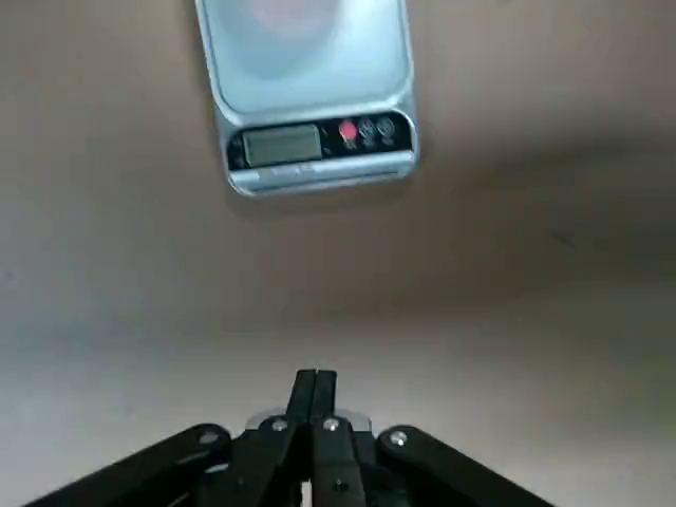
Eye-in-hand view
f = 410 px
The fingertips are 19 centimetres off the table.
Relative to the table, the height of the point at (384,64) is 3 centimetres.
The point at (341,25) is 3 centimetres above the table.
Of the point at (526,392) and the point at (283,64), the point at (283,64) is higher.
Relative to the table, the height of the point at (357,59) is 3 centimetres.
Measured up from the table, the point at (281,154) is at 2 centimetres.
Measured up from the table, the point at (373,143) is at 2 centimetres.
